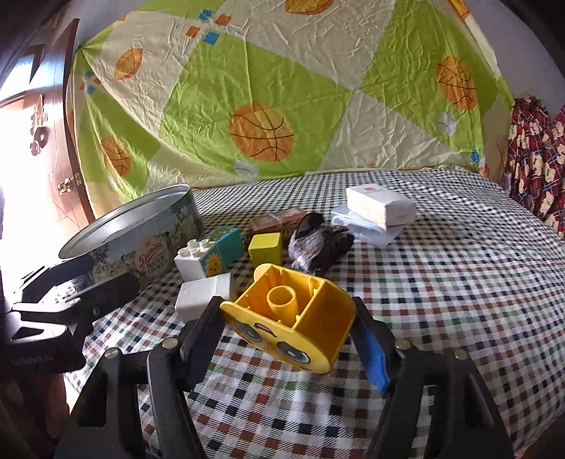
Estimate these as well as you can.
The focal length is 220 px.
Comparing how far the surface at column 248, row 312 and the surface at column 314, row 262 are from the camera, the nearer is the surface at column 248, row 312.
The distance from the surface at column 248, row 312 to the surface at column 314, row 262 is 9 centimetres.
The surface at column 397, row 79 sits 36 centimetres from the camera.
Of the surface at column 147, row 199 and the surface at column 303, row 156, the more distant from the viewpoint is the surface at column 303, row 156.
